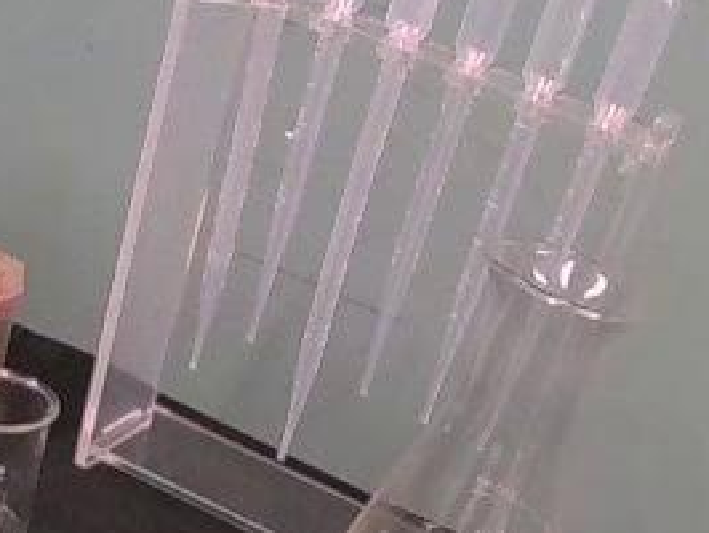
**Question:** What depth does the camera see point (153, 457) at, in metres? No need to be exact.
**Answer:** Approximately 0.40 metres.

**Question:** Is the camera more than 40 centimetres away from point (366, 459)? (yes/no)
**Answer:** yes

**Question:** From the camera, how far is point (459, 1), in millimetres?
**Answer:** It's about 639 millimetres away.

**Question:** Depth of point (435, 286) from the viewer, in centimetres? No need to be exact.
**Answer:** 64 centimetres or so.

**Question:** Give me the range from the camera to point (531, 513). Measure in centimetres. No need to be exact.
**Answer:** It's about 28 centimetres away.

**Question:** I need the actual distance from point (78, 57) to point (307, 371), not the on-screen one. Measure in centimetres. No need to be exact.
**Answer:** Around 44 centimetres.

